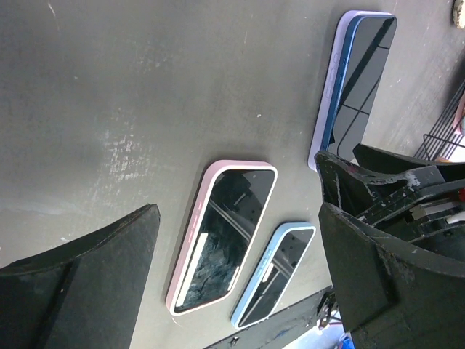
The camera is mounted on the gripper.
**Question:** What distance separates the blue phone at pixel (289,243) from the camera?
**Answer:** That's 332 mm.

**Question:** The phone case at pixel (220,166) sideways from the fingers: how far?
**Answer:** That's 13 mm to the left.

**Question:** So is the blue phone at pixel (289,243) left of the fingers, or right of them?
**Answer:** Confirmed: right.

